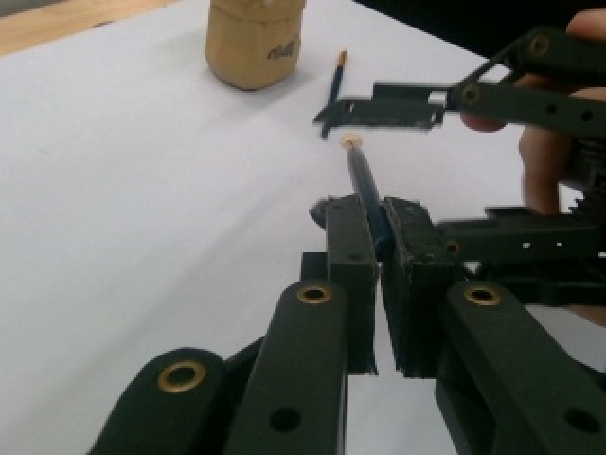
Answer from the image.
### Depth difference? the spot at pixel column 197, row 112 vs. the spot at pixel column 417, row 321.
That's about 24.9 cm.

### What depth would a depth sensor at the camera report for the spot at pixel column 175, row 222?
I'd estimate 25.8 cm.

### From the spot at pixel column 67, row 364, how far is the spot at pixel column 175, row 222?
Just about 9.5 cm.

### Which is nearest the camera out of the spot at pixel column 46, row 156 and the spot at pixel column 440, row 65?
The spot at pixel column 46, row 156, it seems.

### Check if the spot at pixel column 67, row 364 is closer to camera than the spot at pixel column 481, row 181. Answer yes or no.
Yes.

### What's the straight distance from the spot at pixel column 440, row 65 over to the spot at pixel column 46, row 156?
I get 37.3 cm.

